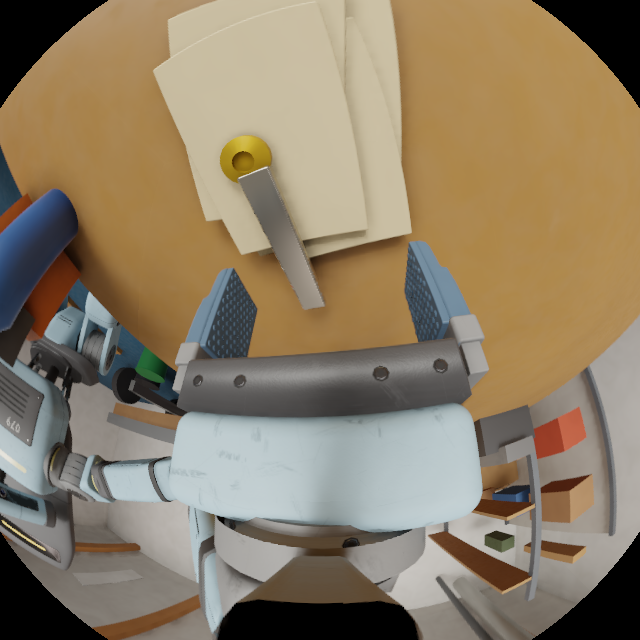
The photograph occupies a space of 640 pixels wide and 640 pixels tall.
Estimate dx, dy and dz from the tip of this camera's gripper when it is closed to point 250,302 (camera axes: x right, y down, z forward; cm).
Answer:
(-4.5, 1.3, 1.1)

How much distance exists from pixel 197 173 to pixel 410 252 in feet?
0.467

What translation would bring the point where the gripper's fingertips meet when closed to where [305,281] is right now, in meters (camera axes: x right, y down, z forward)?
(-0.013, -0.007, 0.055)

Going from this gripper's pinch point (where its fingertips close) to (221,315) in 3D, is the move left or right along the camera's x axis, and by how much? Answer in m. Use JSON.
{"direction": "left", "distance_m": 0.049}

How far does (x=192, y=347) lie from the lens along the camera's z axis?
88 mm

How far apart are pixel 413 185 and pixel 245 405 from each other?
0.170m

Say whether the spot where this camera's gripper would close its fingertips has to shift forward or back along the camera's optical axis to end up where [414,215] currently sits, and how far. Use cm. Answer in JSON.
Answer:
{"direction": "forward", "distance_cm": 2.9}

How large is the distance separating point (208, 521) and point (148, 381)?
9.769 feet

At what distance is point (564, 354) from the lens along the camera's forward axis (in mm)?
379

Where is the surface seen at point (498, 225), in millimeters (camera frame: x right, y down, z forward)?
(161, -85, 152)

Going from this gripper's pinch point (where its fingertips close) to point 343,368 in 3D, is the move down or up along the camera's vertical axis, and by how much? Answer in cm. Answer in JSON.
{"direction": "down", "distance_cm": 3.8}

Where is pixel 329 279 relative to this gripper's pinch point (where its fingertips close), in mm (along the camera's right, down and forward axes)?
(7, -14, 87)

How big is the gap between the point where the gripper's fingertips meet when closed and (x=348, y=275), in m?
0.088

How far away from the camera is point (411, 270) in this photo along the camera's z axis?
0.357 feet

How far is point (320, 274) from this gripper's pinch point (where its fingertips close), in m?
0.084

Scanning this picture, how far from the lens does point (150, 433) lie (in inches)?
73.13

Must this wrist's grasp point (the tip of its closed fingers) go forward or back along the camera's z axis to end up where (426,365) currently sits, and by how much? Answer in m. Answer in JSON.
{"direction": "back", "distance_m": 0.069}

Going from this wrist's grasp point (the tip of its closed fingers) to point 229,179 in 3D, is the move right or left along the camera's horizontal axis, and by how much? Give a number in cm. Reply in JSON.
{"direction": "left", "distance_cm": 6.0}

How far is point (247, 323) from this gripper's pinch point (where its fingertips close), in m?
0.052

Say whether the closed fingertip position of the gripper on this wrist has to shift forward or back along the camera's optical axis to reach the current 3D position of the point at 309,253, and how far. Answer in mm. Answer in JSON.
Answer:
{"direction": "forward", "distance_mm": 49}
